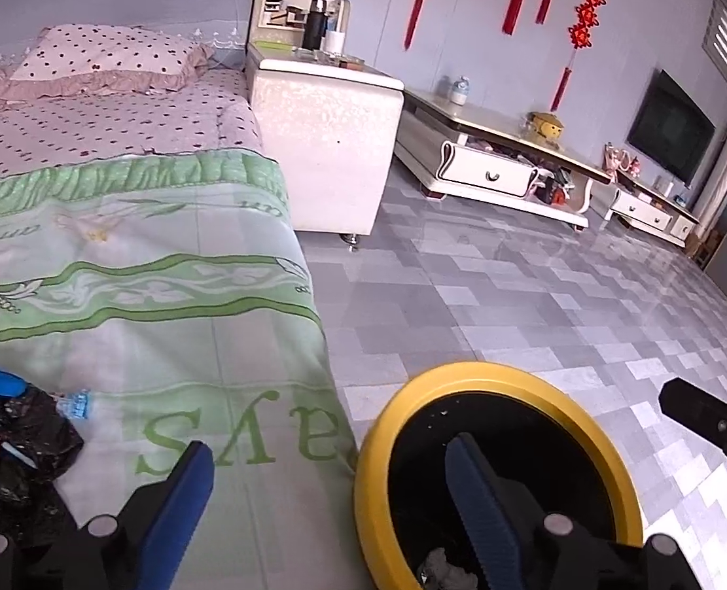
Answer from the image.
Please tell me the depth of pixel (384, 566) as seen from the camera. (in cm) Just the number.
19.5
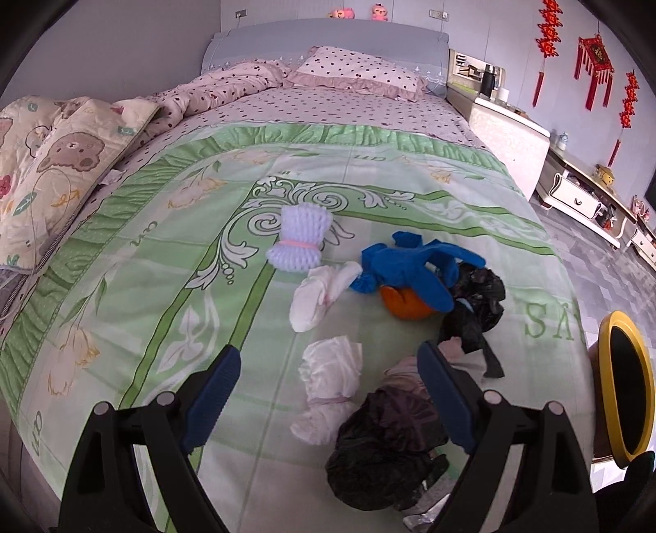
Please tell me the depth of pixel (266, 360) as seen from the camera. (in cm) Just the number.
21.0
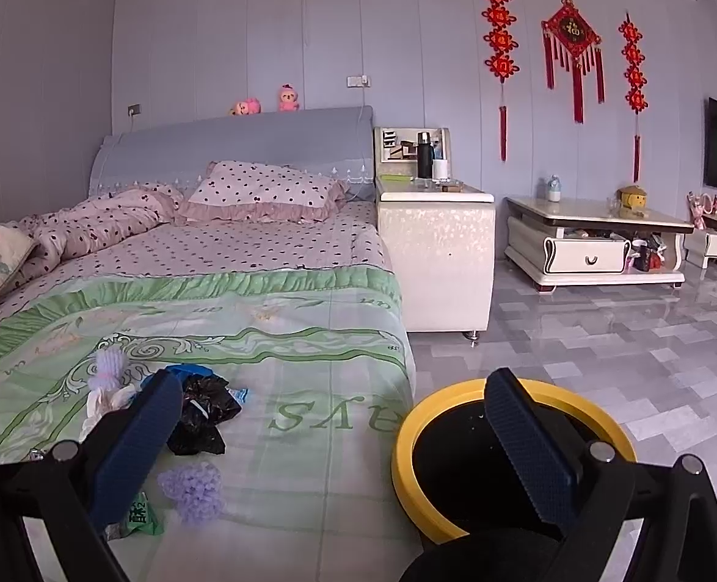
Please tell me the depth of pixel (299, 3) as seen from the camera. (in cm) Just the number.
200.0
